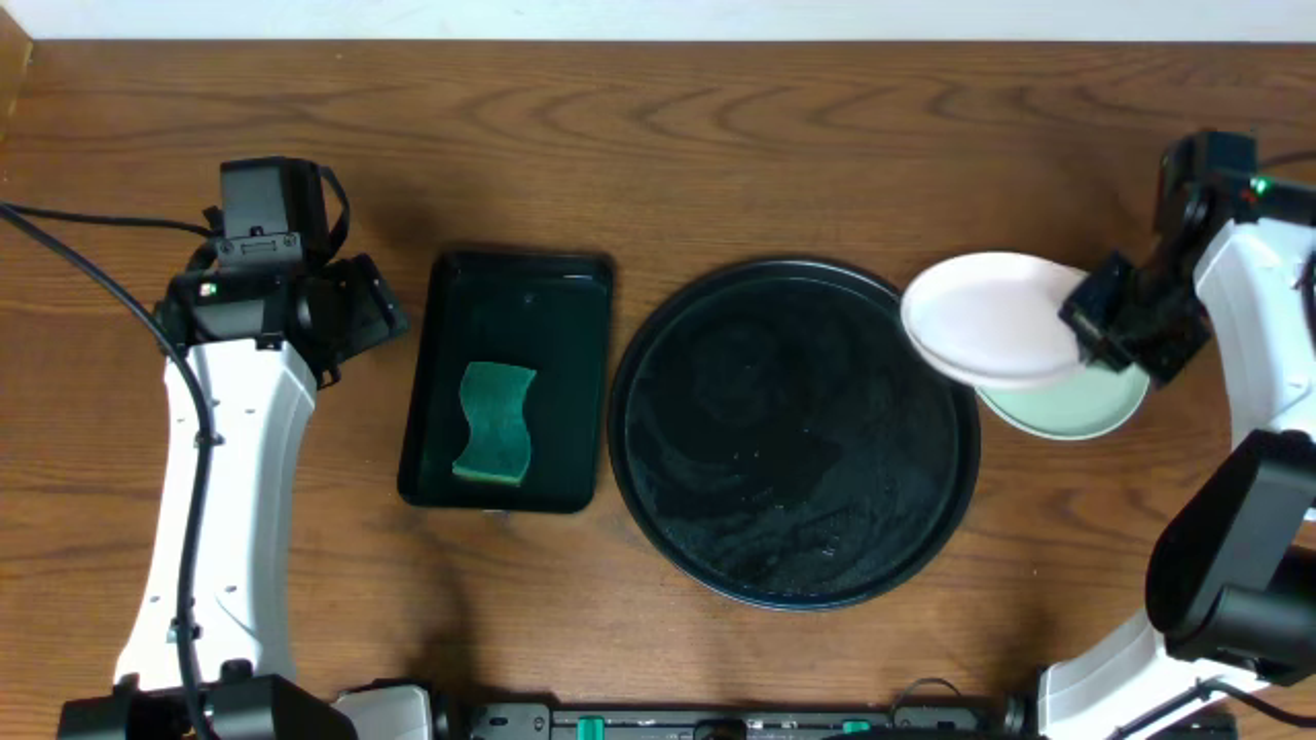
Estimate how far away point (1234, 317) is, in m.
0.550
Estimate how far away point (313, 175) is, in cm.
59.5
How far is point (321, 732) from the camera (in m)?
0.437
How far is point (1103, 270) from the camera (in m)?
0.770
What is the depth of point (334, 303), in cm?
56.4
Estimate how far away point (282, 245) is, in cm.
56.2
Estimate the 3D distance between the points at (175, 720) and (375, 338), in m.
0.323
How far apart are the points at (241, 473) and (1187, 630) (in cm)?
48.0
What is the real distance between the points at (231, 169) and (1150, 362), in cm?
68.0
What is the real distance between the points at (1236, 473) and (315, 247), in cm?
53.2
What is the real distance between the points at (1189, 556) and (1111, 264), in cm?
35.1
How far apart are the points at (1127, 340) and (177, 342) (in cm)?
67.2
